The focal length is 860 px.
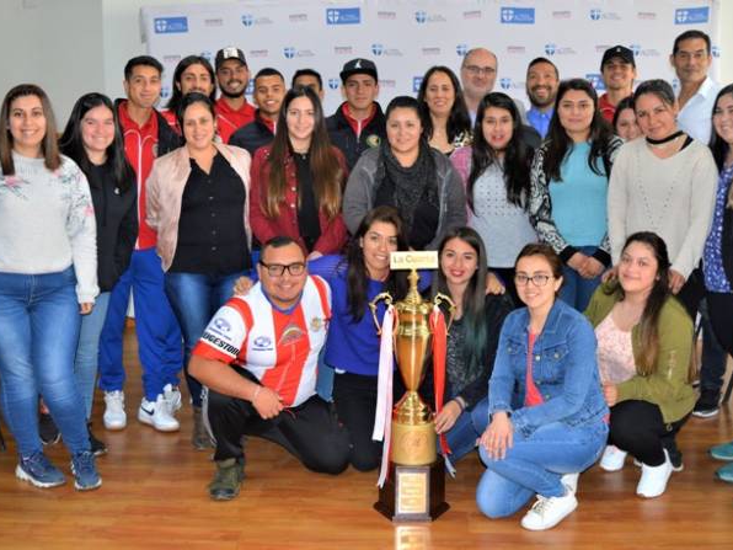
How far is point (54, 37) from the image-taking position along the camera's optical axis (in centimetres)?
721

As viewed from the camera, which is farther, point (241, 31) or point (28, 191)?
point (241, 31)

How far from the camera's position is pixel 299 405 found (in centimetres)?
339

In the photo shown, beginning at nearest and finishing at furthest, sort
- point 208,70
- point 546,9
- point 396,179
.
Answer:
point 396,179 < point 208,70 < point 546,9

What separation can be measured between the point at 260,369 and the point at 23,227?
0.98 metres

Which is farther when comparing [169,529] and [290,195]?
[290,195]

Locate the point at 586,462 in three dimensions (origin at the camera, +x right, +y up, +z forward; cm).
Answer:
(76, -65, 298)

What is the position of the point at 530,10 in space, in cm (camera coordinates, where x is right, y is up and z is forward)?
(107, 173, 560)

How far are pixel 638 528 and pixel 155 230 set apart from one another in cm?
229

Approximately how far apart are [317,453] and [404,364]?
0.63 m

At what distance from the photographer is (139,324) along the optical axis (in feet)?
13.1

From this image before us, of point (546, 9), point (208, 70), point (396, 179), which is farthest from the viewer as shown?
point (546, 9)

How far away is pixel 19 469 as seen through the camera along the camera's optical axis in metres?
3.39

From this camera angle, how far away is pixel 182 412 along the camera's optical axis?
418cm

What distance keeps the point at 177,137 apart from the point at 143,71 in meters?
0.32

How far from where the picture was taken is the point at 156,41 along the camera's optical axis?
582 cm

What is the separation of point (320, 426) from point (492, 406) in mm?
736

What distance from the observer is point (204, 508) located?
3094 millimetres

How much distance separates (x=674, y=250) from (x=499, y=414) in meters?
1.07

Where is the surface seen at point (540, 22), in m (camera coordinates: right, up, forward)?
(1.14, 1.65, 5.61)

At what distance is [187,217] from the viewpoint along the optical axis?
357 cm

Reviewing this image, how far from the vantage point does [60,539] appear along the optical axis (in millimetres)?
2873

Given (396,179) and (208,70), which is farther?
(208,70)
